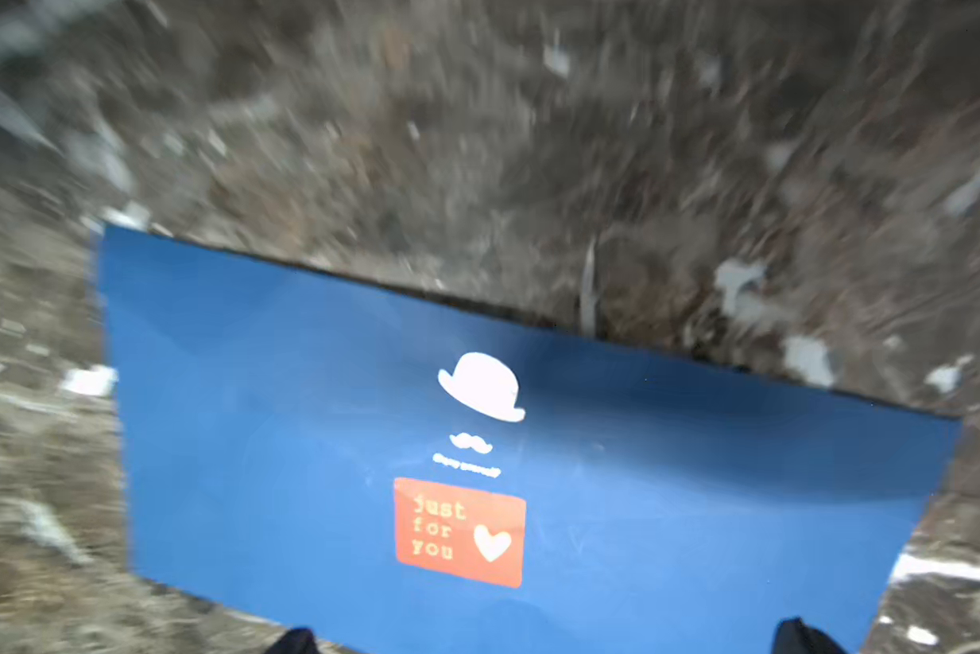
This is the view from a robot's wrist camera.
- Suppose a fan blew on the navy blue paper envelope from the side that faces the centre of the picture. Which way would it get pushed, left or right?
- Right
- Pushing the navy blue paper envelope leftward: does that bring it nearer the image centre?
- Yes
